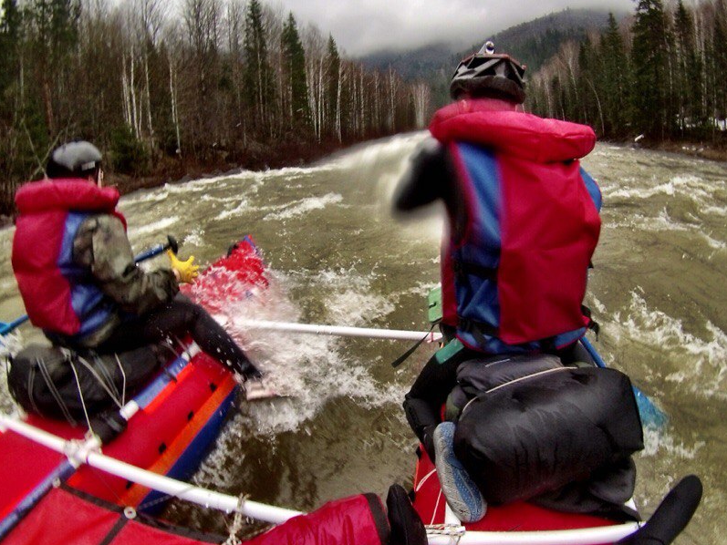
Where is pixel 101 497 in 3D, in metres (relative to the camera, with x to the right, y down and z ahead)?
(-1.46, 1.25, 2.77)

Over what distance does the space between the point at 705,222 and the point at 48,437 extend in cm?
1080

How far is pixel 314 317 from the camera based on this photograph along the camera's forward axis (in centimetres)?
584

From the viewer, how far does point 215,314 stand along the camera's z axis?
14.7ft

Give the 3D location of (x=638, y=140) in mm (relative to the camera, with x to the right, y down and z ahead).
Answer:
(21740, -10447, 35814)

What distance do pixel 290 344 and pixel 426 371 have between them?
2.68 m

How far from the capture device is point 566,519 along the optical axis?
5.92 feet

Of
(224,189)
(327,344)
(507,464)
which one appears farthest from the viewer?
(224,189)

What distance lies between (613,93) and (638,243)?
43.2 meters

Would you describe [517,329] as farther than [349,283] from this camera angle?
No

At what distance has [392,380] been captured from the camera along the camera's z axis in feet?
14.7

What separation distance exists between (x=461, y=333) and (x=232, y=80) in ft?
119

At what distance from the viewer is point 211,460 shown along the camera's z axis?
3.64m

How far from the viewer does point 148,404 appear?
3.22 m

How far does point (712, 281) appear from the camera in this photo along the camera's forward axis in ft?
20.0

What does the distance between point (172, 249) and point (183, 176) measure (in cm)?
2068

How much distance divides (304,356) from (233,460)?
4.29ft

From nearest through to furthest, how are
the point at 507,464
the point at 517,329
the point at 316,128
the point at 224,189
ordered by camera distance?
the point at 507,464 < the point at 517,329 < the point at 224,189 < the point at 316,128

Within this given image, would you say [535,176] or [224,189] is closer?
[535,176]

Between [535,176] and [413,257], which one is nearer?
[535,176]

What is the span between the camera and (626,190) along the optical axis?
1286 centimetres

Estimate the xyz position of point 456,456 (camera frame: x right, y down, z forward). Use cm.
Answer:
(33, 65, 169)

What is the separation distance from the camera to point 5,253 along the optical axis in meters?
10.5
